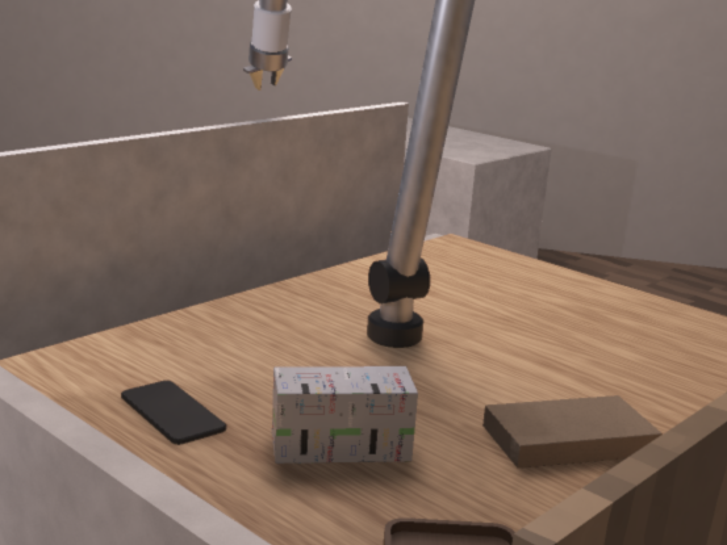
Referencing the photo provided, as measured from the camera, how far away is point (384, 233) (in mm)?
2114

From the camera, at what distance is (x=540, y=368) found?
1414 mm

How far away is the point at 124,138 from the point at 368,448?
2.391 feet

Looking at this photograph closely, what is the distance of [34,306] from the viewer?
1.515 metres

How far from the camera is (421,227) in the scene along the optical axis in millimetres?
1392

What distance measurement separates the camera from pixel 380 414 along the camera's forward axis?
1.109 metres

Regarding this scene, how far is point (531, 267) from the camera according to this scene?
1.856 m

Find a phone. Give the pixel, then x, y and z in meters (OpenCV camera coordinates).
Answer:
(174,411), at (-0.235, 0.173, 1.196)

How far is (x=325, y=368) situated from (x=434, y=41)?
447mm

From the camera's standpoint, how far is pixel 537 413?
1.209 m

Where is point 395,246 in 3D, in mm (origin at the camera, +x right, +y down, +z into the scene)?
(46, -38, 1410)

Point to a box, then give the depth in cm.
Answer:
(568, 431), 116.8 cm

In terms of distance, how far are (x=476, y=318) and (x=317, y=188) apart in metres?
0.495

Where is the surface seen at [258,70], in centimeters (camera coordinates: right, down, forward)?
(-19.0, -36.5, 176.7)

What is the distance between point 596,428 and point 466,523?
264mm

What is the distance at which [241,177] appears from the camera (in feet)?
5.792
